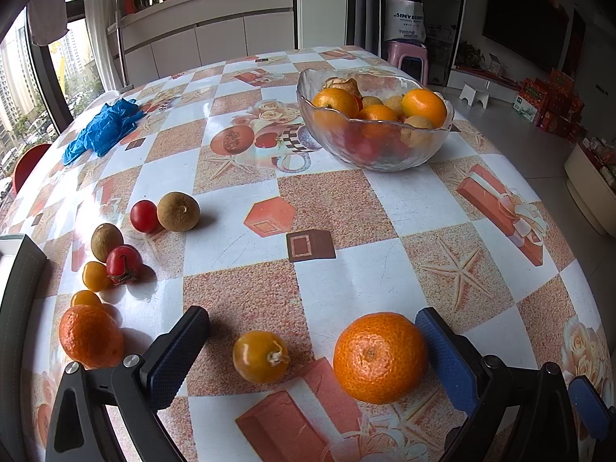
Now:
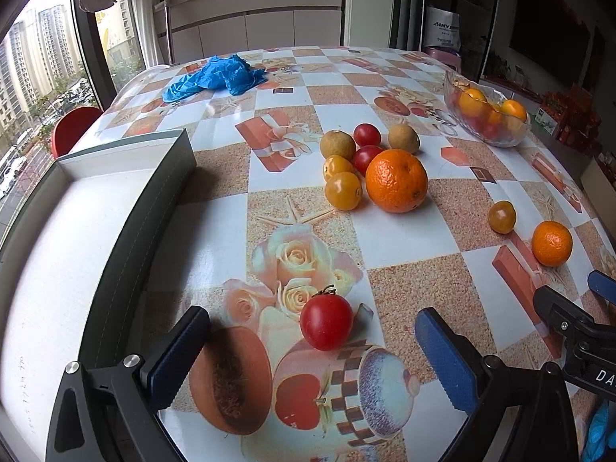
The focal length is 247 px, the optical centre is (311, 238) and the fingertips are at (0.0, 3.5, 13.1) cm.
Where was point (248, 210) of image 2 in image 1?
[54, 313]
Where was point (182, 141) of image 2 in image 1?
[25, 246]
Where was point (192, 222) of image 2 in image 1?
[37, 317]
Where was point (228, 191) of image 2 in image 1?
[51, 291]
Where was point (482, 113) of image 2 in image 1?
[348, 129]
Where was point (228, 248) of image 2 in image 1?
[46, 345]
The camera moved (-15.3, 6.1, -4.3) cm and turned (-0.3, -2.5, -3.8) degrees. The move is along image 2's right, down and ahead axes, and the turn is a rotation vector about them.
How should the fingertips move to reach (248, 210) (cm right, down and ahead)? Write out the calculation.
Match in image 1: (54, 313)
Lens distortion: too large to triangulate
Depth by eye ≈ 15.2 cm
Right of the camera = (x - centre x) · depth / focal length = (248 - 311) · 15.2 / 247 = -3.9 cm
Down from the camera = (y - centre y) · depth / focal length = (210 - 238) · 15.2 / 247 = -1.7 cm
Offset = (right, down, depth) - fingertips = (-3.9, -1.7, 15.2) - (0.0, 3.5, 13.1) = (-3.9, -5.2, 2.1) cm
Between the fingers? no
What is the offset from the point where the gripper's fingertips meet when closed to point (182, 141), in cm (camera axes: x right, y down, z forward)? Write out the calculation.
Match in image 1: (25, 246)
Lens distortion: too large to triangulate
Depth by eye ≈ 14.9 cm
Right of the camera ≈ -9.2 cm
Down from the camera ≈ -6.9 cm
Offset = (right, down, depth) - fingertips = (-9.2, -6.9, 14.9) - (0.0, 3.5, 13.1) = (-9.2, -10.4, 1.8) cm
Between the fingers? no
